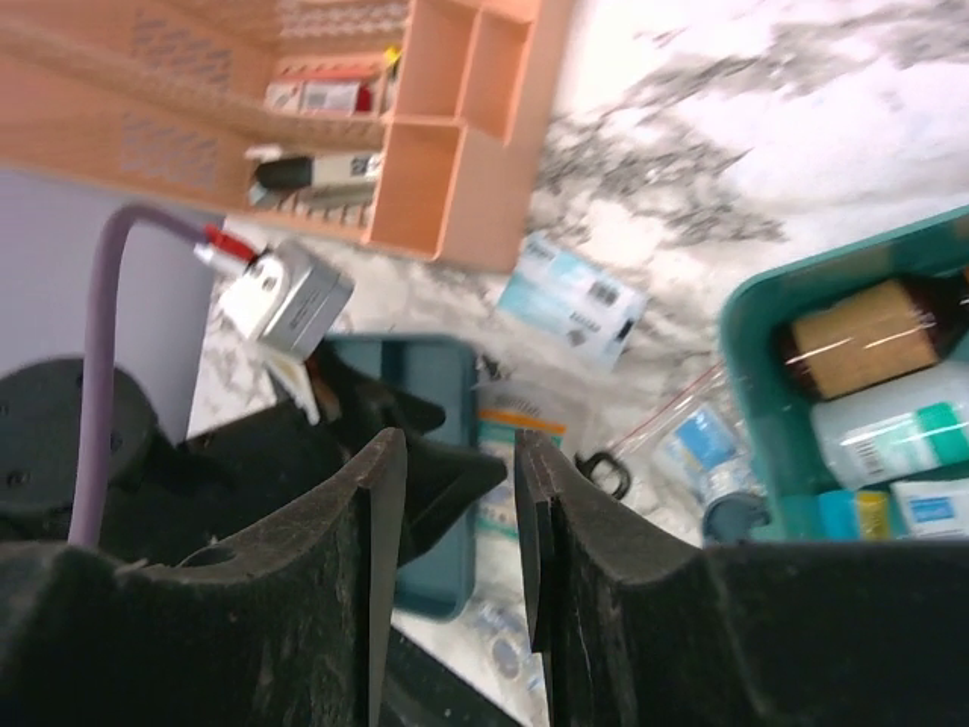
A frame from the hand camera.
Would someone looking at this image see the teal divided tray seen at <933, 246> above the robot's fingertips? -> Yes.
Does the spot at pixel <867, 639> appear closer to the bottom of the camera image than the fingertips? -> Yes.
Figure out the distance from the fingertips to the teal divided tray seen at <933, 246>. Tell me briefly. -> 20.8 centimeters away.
